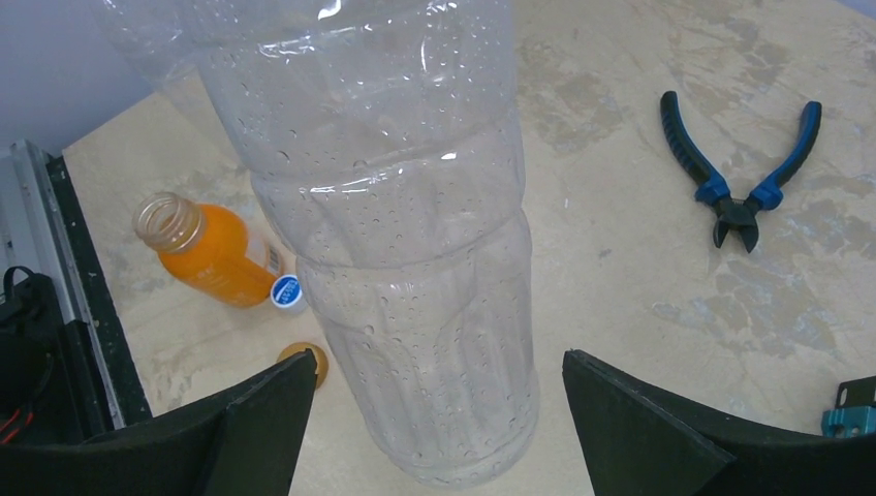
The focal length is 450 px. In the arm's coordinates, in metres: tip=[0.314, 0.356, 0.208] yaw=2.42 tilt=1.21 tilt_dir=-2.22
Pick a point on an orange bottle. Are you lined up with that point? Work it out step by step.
Orange bottle: pixel (208, 254)
Going straight down, the gripper lands at: (487, 427)
Offset right in the picture ≈ -0.185 m
Offset up in the picture ≈ 0.109 m
Picture right, in the arm's axes = (cos(yaw), sin(yaw)) = (cos(2.42), sin(2.42)) = (-0.751, 0.661)
Picture up, in the arm's axes = (-sin(yaw), cos(yaw)) = (-0.661, -0.751)
Move = offset right × picture right + offset up × picture up = -0.185 × (-0.751, 0.661) + 0.109 × (-0.661, -0.751) = (0.067, -0.204) m
New position = tip + move = (0.314, 0.356) + (0.067, -0.204) = (0.381, 0.152) m
Distance to move = √(0.067² + (-0.204)²) = 0.215 m
Lined up (within 0.02 m)? 0.215 ≥ 0.02, so no
